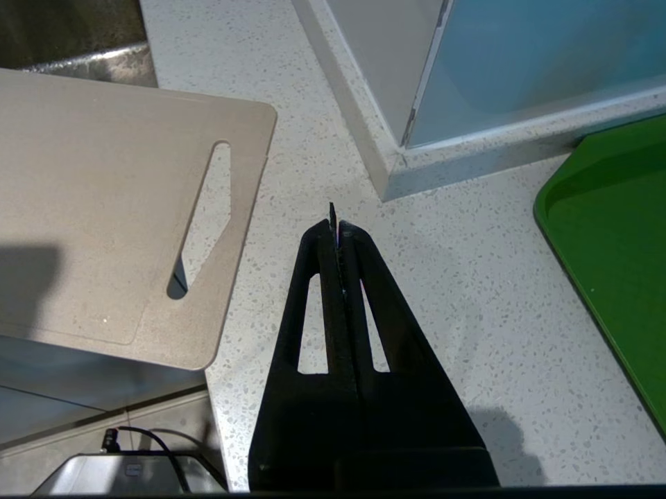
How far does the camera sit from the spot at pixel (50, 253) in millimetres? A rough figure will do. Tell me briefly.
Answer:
365 mm or so.
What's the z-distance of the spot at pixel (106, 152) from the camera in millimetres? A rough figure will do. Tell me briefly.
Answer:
411 mm, roughly.
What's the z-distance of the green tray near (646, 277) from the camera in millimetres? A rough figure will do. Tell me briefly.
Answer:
Around 389 mm.
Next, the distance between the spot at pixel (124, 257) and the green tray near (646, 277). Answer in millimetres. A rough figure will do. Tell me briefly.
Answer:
~437 mm
